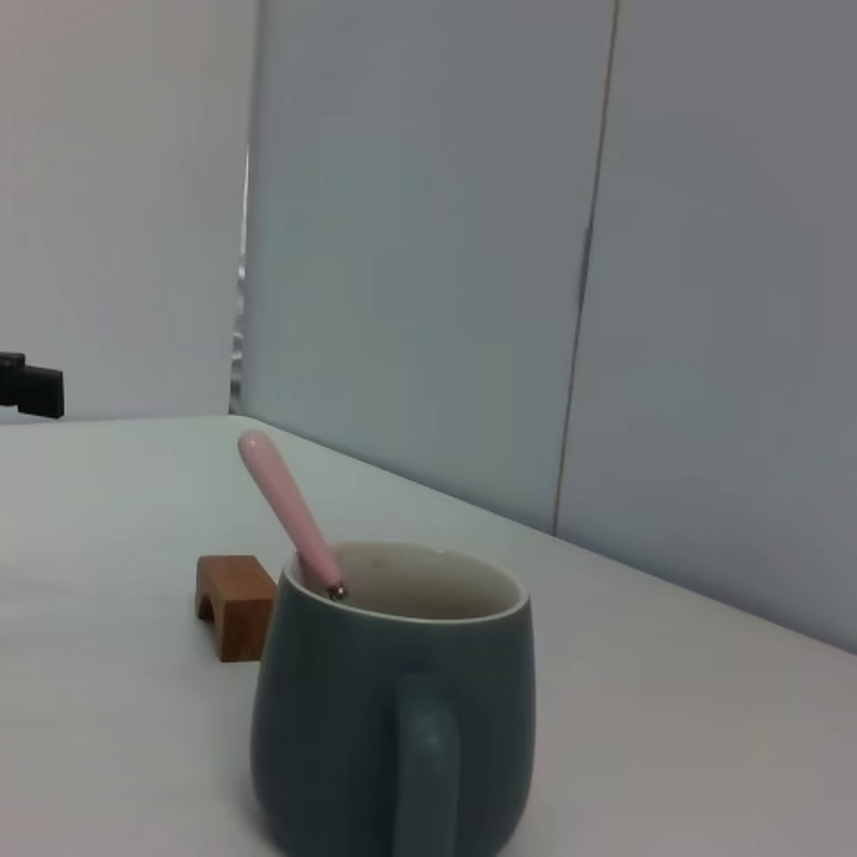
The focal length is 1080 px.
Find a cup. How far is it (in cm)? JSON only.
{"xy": [393, 715], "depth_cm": 31.4}
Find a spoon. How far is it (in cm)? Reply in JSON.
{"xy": [286, 509], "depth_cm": 36.2}
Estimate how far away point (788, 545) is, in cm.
60.2
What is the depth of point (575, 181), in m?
0.70
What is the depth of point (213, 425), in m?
1.01
